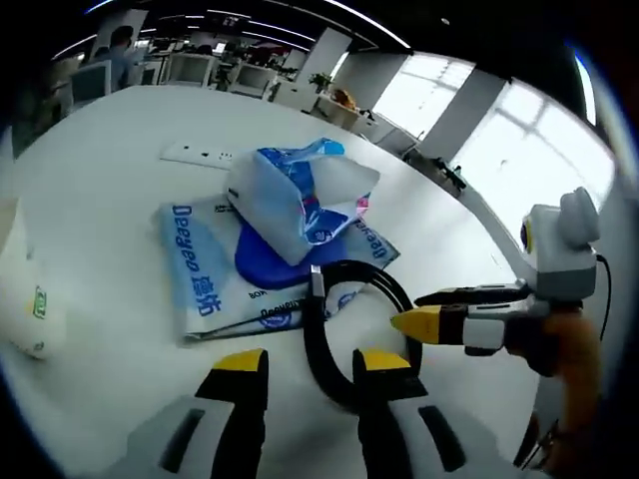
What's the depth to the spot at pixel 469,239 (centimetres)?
63.5 cm
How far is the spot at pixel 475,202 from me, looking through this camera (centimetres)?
172.3 cm
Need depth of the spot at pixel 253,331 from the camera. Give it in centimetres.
13.2 cm
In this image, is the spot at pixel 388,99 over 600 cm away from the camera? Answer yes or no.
no
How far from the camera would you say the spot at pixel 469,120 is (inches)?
69.2 in
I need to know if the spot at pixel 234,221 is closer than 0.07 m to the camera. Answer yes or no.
no
